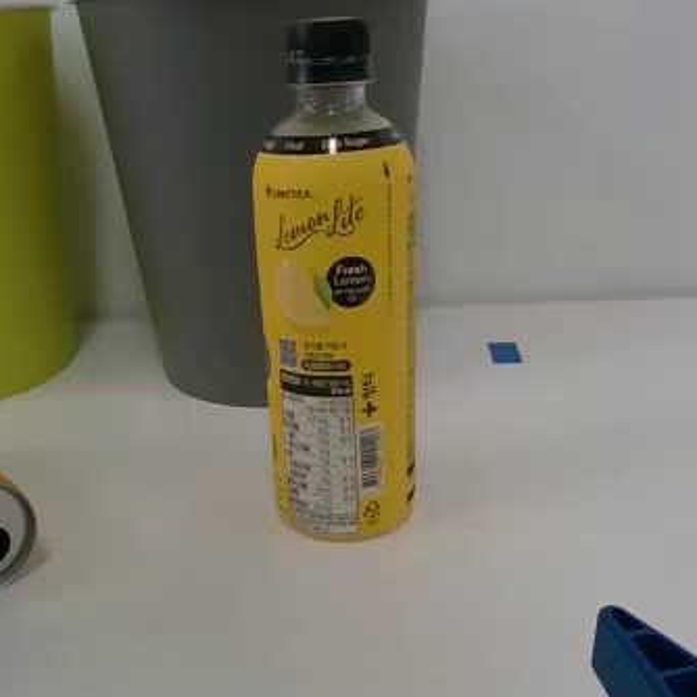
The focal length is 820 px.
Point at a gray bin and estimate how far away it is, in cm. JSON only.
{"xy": [186, 101], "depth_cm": 40.5}
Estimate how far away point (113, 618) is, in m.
0.320
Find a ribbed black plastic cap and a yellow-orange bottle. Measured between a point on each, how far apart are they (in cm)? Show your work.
Ribbed black plastic cap: pixel (332, 51), depth: about 28.1 cm
Yellow-orange bottle: pixel (332, 203), depth: about 29.1 cm
Difference across the image: about 5.0 cm
Depth difference = 29.1 - 28.1 = 1.0 cm
Straight-line distance = sqrt(difference across the image^2 + depth difference^2) = sqrt(5.0^2 + 1.0^2) = 5.1 cm
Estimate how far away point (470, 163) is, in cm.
59.3
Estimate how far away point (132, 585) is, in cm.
33.9
